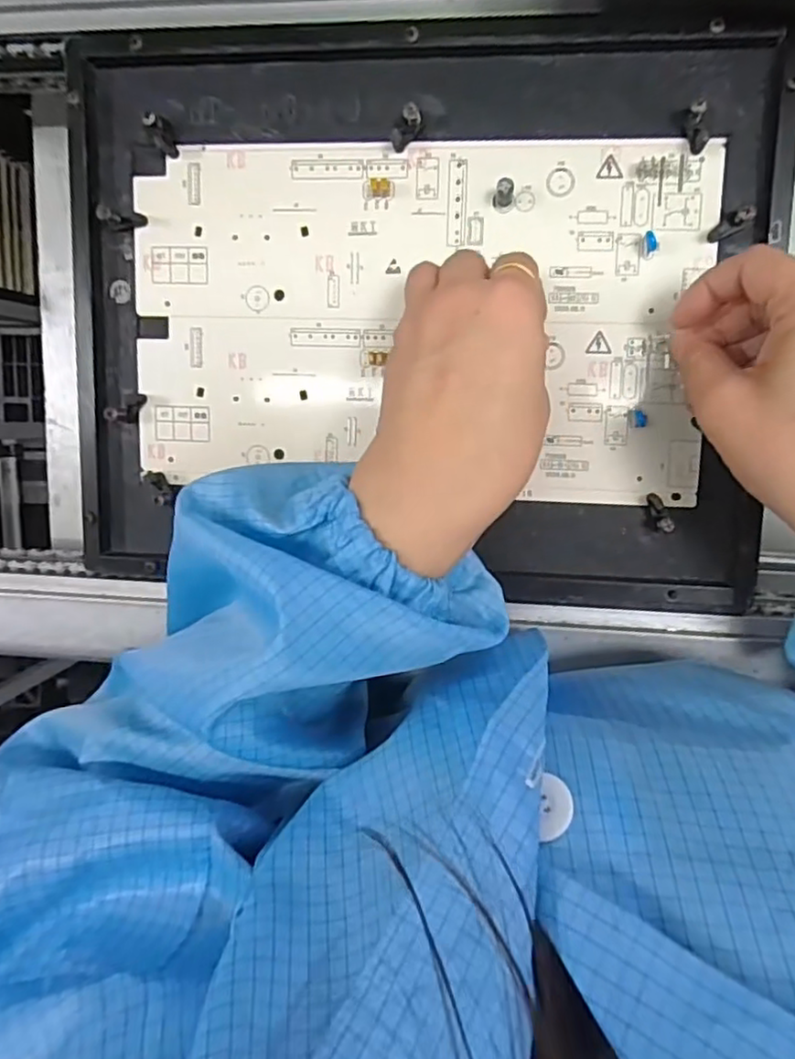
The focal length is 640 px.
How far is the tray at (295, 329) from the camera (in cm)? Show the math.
Edges: (87, 239), (785, 239)
Physical size ≈ 35.1 cm
Size in the image = 785 - 87 = 698 px
Distance = focal length × physical size / size in the image = 640 × 35.1 / 698 = 32.2 cm
